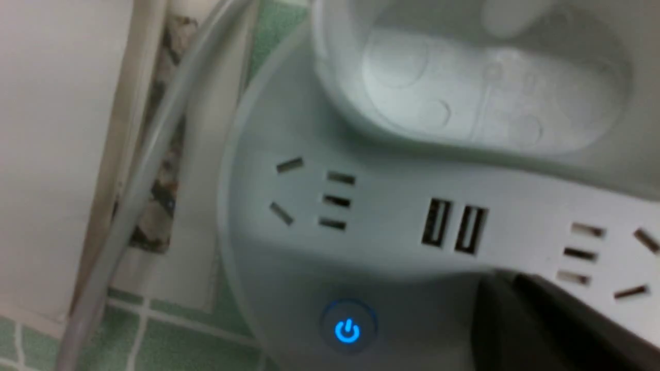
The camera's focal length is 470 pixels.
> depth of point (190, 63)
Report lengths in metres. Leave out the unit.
0.137
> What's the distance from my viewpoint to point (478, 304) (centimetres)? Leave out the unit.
11.1
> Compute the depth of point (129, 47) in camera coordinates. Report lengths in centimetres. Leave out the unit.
12.4
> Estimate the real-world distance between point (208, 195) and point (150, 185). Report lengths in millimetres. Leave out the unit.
24
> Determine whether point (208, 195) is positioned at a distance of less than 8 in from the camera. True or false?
True.
